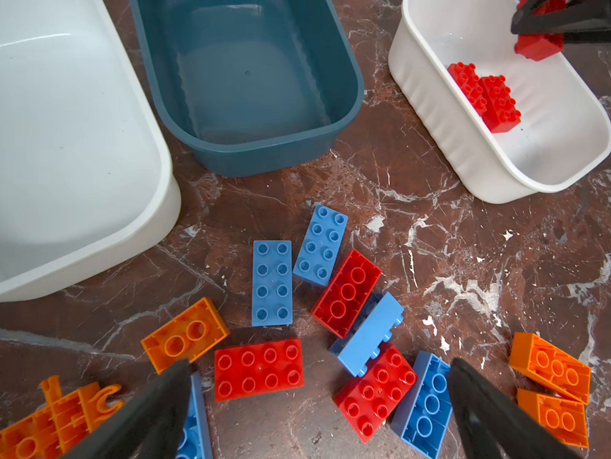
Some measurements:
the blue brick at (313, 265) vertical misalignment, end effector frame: down 3.7 centimeters
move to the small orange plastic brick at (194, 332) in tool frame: left 9.0 centimeters, down 6.1 centimeters and forward 7.7 centimeters
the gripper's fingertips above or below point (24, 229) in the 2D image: below
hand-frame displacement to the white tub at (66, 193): left 20.5 centimeters, up 1.7 centimeters and forward 14.2 centimeters
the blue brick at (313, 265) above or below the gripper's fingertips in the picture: above
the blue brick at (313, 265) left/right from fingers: left 0.2 centimeters
